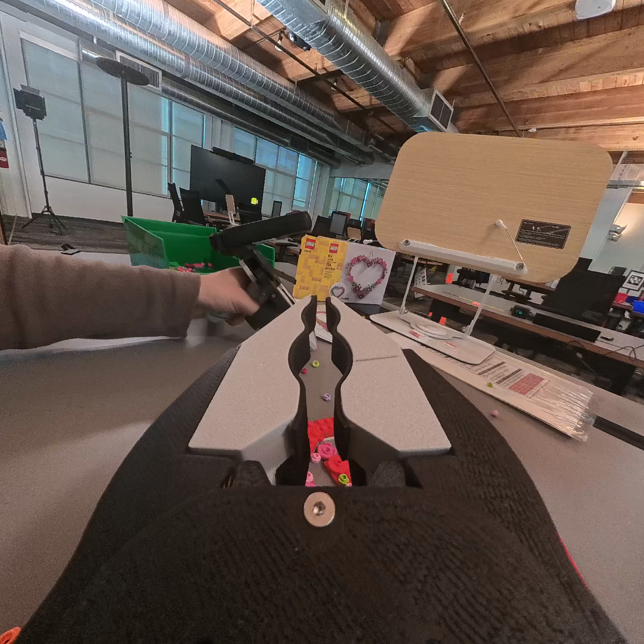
Answer this for the image: the lego box at 345,275 closer to the camera than the wooden book stand at 488,209? Write 1 for yes and 0 for no.
Answer: 0
Please identify which of the spot at pixel 15,37 and the spot at pixel 509,310 is nearest the camera.
Answer: spot at pixel 509,310
Camera-to-spot at pixel 341,57 range in meters? Round it. Number only.
Answer: 2.8
How far does the camera sit from the spot at pixel 629,409 in meters? Round it. Number only.
Answer: 0.4
If I'm looking through this camera, how far away is the spot at pixel 573,325 in meters? Round it. Number only.
Answer: 1.3
Between the spot at pixel 267,278 and the spot at pixel 27,29, which is at greater depth?
Answer: spot at pixel 27,29
Not the pixel distance, the real one: how far is the wooden book stand at 488,209 from the spot at pixel 267,278 in meters? Round it. Number only.
Answer: 0.4
